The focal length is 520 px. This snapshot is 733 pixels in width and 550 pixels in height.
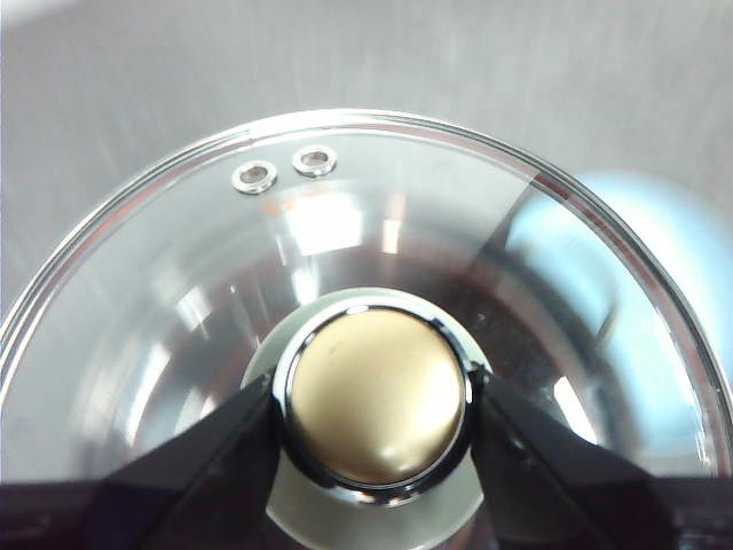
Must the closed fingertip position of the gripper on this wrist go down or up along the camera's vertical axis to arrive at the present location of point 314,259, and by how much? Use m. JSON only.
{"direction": "up", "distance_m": 0.033}

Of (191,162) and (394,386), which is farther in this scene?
(191,162)

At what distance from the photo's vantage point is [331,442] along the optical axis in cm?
10.1

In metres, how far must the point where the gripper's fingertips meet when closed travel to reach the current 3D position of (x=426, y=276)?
0.061

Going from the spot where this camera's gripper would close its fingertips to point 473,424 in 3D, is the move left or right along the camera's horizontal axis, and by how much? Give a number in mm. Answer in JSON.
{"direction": "right", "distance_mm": 22}

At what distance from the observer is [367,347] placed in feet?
0.359

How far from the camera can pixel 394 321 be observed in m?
0.112

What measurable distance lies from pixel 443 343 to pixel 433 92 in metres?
0.428

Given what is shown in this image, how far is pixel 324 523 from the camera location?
11.5cm

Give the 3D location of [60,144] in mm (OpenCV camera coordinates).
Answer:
(-269, -112, 446)

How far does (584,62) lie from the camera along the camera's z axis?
1.693 feet

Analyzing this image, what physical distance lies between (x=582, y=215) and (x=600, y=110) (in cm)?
36.5

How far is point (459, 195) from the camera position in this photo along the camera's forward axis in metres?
0.189

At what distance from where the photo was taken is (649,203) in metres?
0.441

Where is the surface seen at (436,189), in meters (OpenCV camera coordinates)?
(0.023, -0.031, 0.189)

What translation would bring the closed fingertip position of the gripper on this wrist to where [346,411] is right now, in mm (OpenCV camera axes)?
(-6, 0, -29)

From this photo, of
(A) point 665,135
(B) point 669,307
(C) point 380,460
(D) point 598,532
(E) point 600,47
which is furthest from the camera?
(E) point 600,47

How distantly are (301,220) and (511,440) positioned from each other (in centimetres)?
11.8

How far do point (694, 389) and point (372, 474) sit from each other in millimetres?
115

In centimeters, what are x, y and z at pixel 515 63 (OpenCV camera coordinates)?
(13.8, -20.8, 51.2)

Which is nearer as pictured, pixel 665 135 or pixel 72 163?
pixel 72 163

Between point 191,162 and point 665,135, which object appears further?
point 665,135

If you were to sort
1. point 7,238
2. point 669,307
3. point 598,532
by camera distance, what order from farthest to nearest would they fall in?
1. point 7,238
2. point 669,307
3. point 598,532

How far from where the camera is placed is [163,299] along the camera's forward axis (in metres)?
0.179

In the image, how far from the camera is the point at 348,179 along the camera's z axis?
19.0cm

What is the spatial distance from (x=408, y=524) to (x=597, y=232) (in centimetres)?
11.6

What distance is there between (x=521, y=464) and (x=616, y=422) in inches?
3.52
